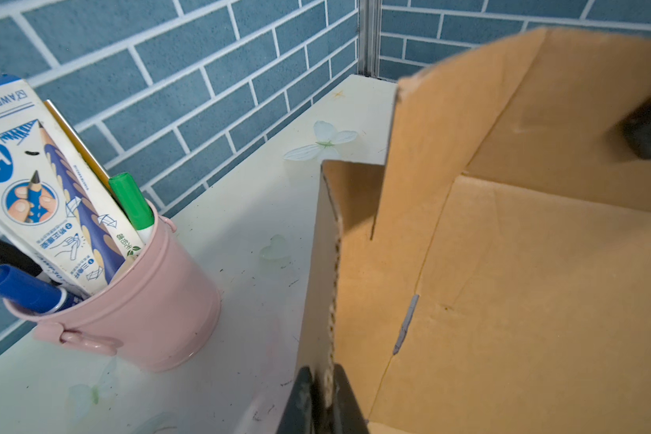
finger alignment to the pencil pack at x=20, y=171 (cm; use signs: + is right and up): [-15.6, 4.9]
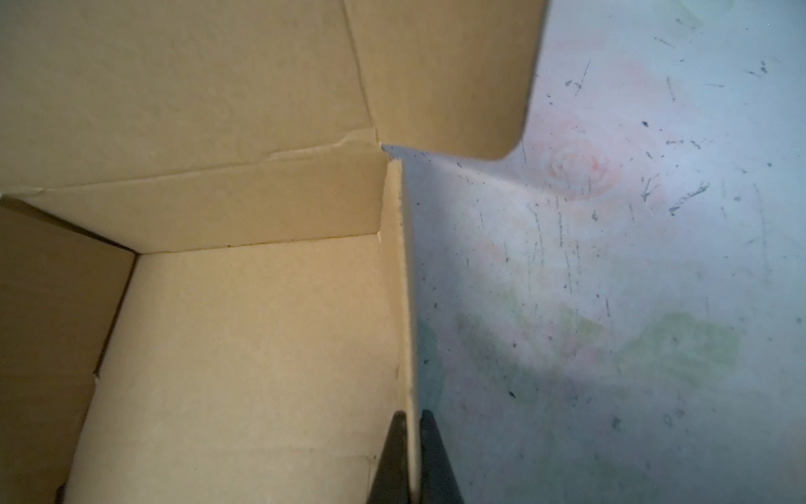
finger alignment to the box at x=208, y=287 (cm; use signs: + is right and up): [-9.9, 1.4]
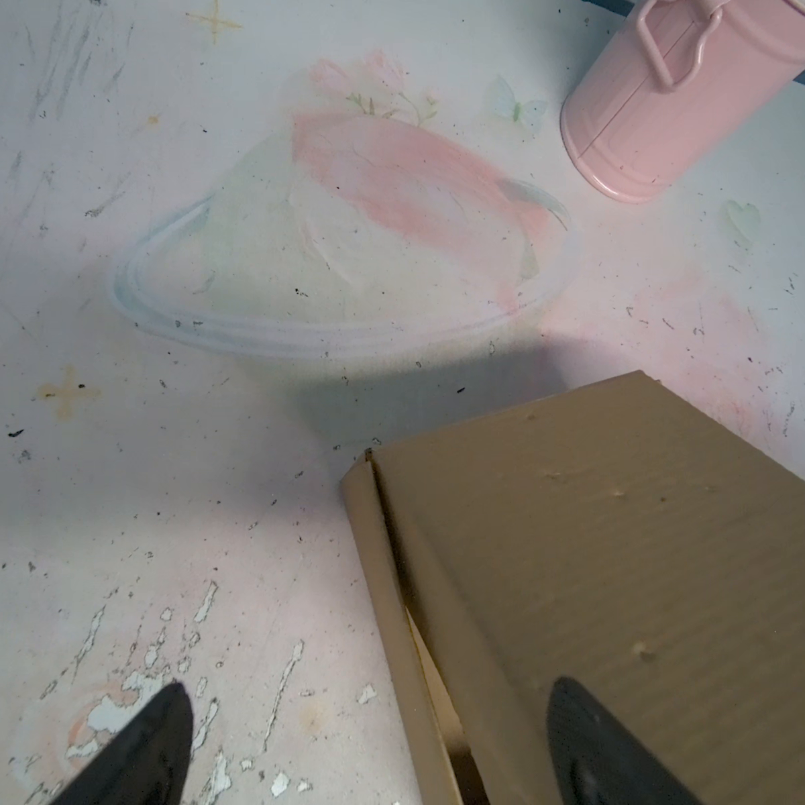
finger alignment to the smooth pink metal bucket at x=699, y=60 (cm; positive means right and up): [17.4, 14.7]
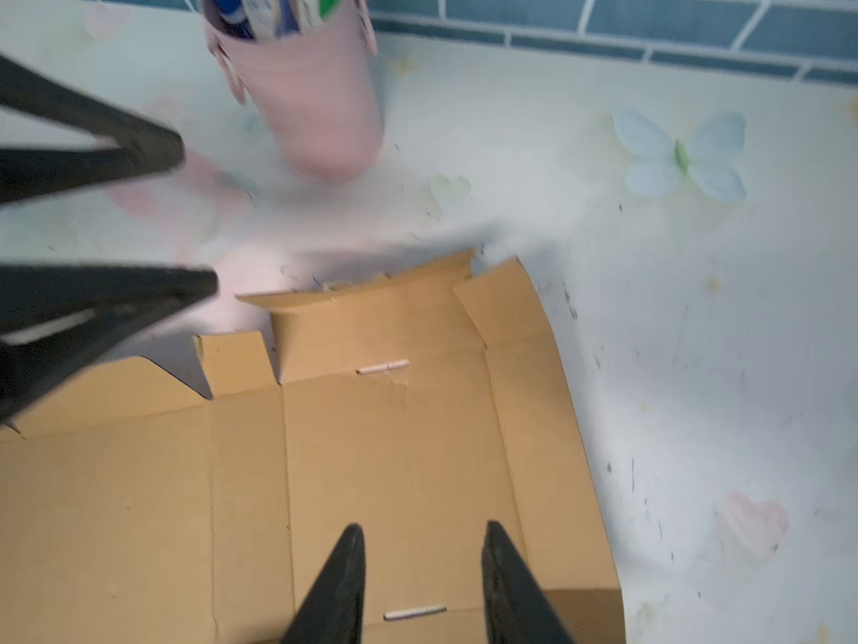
finger alignment to the pink bucket at x=305, y=76 (cm; positive means right and up): [-6.7, 11.7]
